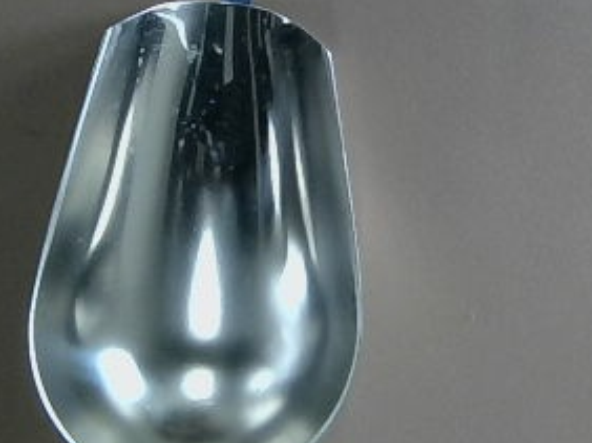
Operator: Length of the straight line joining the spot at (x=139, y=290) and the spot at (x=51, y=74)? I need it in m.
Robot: about 0.078 m
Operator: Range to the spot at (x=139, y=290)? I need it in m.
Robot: about 0.300 m
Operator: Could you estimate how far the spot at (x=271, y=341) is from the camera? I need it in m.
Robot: about 0.302 m
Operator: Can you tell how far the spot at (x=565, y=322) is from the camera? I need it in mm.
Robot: about 335 mm
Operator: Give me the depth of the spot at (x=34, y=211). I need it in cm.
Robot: about 32.5 cm
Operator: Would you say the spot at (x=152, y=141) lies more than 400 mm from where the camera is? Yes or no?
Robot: no
